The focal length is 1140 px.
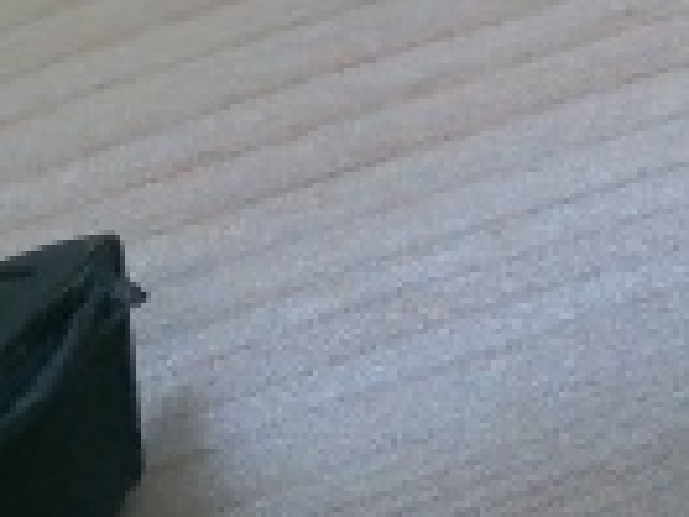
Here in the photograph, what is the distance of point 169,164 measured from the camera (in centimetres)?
12.5

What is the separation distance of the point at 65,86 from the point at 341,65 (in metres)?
0.031

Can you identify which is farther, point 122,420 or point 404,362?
point 404,362

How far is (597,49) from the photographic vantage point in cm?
12.9

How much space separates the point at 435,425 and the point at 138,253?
3.6 cm

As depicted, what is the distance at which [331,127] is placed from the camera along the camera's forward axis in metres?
0.126

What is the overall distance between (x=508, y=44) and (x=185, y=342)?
5.0cm

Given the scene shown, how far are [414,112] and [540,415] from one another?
0.122 feet

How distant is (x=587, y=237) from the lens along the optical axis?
0.119m

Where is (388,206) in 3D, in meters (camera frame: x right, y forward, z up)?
(0.005, 0.122, 0.006)

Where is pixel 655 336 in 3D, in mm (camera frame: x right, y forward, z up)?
(32, 113, -8)

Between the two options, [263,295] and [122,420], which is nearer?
[122,420]

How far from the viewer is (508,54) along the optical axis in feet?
0.424

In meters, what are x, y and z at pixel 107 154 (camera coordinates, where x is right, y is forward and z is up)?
(-0.026, 0.126, 0.011)

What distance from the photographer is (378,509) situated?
0.108 metres

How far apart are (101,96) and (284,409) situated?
0.141 ft

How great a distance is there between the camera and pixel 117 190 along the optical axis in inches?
4.90

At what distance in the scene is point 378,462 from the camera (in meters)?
0.110

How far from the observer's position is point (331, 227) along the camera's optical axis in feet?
0.396
